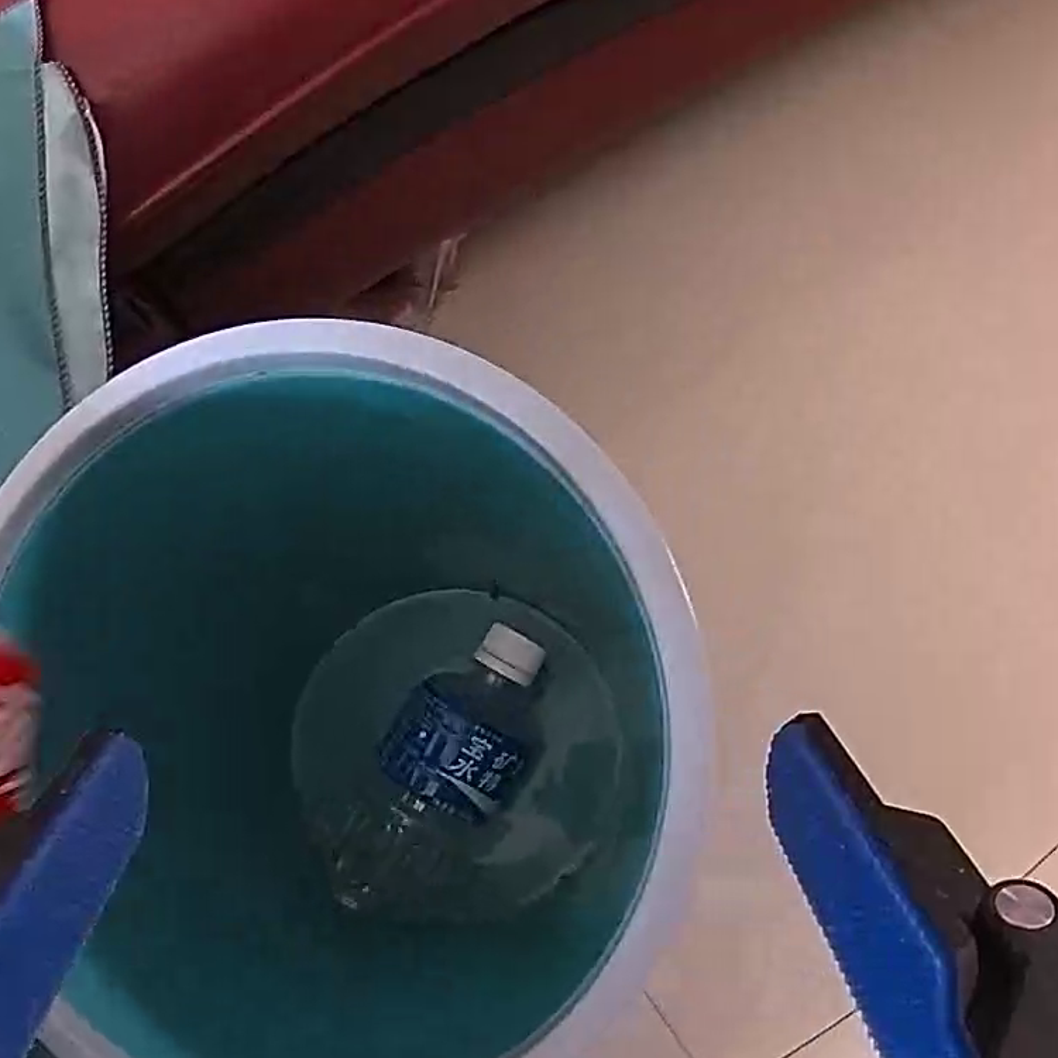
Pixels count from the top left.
Query: In the wrist camera image, which vertical direction is the blue label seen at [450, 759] from the teal bucket seen at [261, 485]? Reply with down or up.
Result: down
Query: Horizontally in the photo, is the path from the teal bucket seen at [261, 485] to the blue label to the right or to the left?
Result: right
